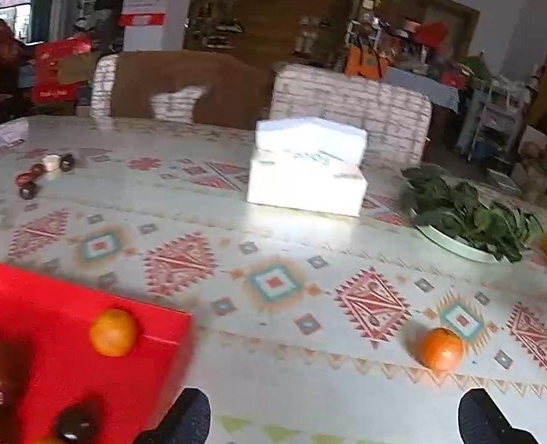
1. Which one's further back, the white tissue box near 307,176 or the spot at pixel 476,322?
the white tissue box near 307,176
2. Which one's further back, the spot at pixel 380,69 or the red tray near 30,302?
the spot at pixel 380,69
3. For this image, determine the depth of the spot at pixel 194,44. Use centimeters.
321.6 centimeters
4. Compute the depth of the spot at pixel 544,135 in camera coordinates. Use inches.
112.2 inches
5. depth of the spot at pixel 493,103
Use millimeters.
3265 millimeters
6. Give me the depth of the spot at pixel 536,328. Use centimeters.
30.9 centimeters
